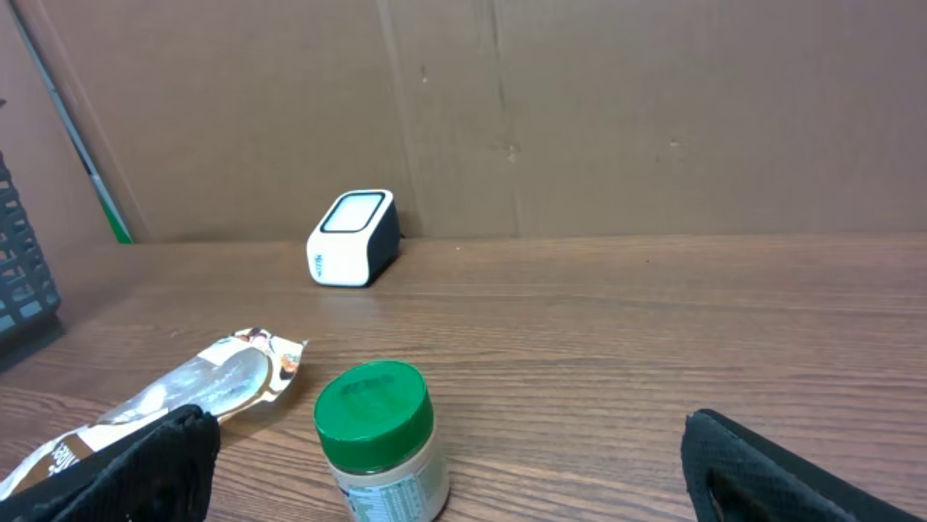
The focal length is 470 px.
the jar horizontal side vs hand: left
measured depth of the jar (cm): 25.5
